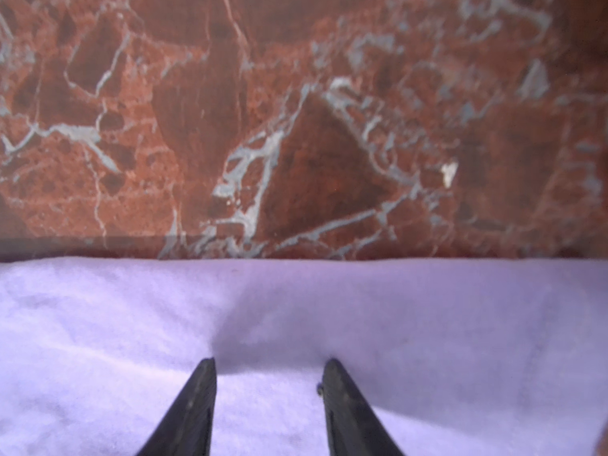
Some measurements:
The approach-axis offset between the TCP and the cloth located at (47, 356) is 16 millimeters.
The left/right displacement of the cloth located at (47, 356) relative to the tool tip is 90 millimeters left.
